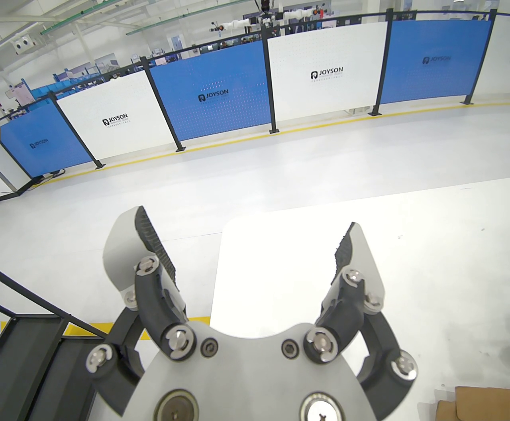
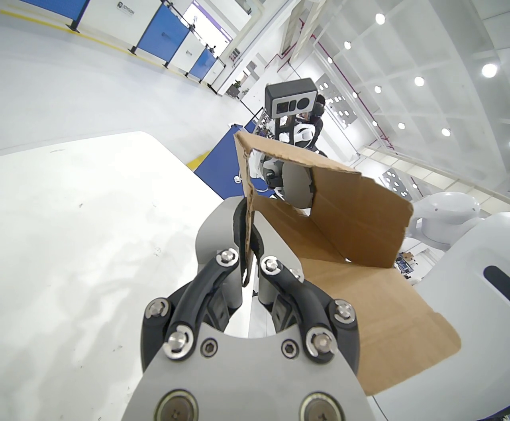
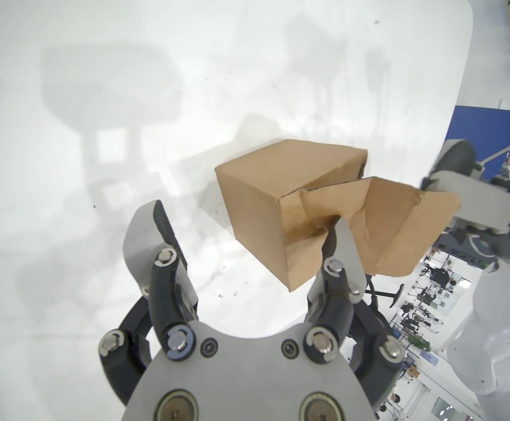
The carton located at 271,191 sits 0.3ft from the camera.
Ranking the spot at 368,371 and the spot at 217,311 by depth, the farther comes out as the spot at 217,311.
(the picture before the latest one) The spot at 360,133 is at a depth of 22.2ft.
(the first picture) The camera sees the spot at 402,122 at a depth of 7.1ft.
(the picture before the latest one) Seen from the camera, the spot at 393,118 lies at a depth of 19.8ft.
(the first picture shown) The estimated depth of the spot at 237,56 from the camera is 6.7ft.
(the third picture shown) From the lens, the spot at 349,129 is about 0.8ft away.
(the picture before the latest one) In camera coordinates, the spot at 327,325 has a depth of 0.2ft.
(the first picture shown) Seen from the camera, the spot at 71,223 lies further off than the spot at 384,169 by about 1.0ft.
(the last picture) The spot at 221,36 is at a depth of 0.4ft.
